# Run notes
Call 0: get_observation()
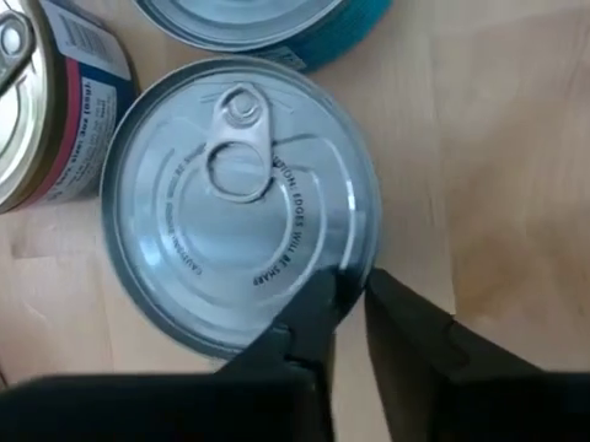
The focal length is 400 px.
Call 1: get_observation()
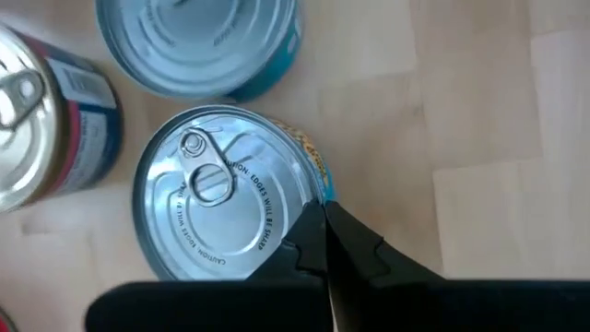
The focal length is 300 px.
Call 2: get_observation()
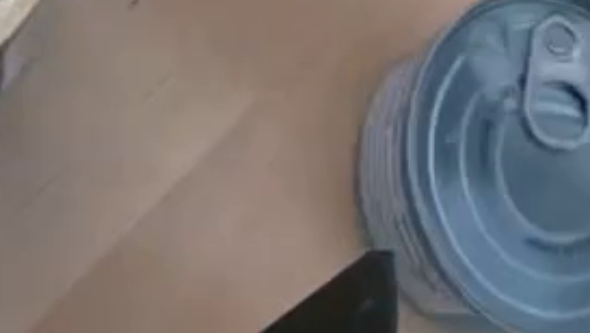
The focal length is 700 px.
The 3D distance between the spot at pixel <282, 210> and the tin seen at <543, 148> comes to 63 millimetres.
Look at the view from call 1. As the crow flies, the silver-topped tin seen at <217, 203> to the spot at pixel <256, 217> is 16 millimetres.
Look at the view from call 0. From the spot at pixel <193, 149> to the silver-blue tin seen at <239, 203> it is 19 millimetres.
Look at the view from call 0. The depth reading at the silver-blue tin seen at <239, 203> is 106 millimetres.
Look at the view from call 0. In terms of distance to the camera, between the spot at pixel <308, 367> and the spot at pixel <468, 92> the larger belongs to the spot at pixel <468, 92>.
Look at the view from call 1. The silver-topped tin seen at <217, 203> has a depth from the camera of 115 millimetres.
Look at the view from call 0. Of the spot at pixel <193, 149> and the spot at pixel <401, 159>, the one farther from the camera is the spot at pixel <401, 159>.
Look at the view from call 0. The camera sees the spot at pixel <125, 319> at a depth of 169 millimetres.
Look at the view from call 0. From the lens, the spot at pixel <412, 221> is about 130 millimetres away.
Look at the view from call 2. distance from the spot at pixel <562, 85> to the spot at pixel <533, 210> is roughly 32 millimetres
